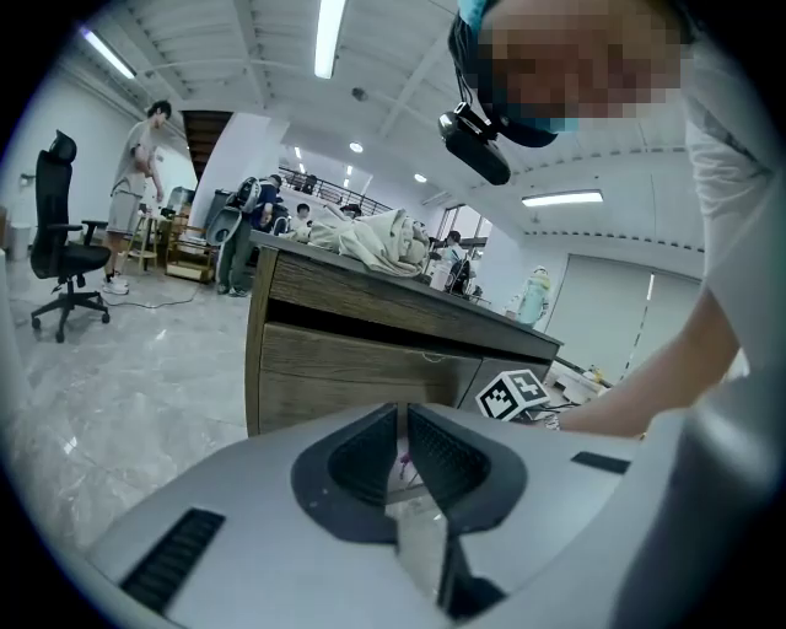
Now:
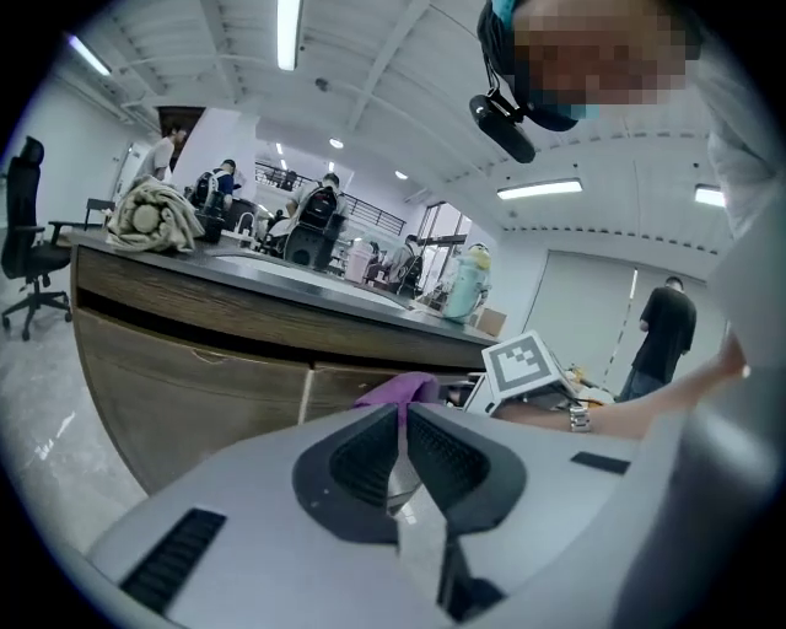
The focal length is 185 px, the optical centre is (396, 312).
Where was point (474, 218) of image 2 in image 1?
[495, 221]
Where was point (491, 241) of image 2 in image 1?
[513, 244]
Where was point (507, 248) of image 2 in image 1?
[529, 251]
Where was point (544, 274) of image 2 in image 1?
[565, 276]
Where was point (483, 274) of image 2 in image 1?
[545, 292]
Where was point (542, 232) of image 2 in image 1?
[562, 237]
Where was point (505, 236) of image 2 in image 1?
[526, 239]
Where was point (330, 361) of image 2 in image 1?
[487, 354]
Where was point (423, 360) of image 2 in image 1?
[526, 352]
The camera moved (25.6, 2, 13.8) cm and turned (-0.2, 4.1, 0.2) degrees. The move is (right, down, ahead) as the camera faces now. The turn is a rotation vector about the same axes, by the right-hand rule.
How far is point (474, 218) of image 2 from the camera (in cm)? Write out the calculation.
In image 1: (495, 221)
Lens distortion: too large to triangulate
Depth by eye ≈ 349.0 cm
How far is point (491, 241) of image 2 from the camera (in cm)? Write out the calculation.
In image 1: (513, 244)
Lens distortion: too large to triangulate
Depth by eye ≈ 417.0 cm
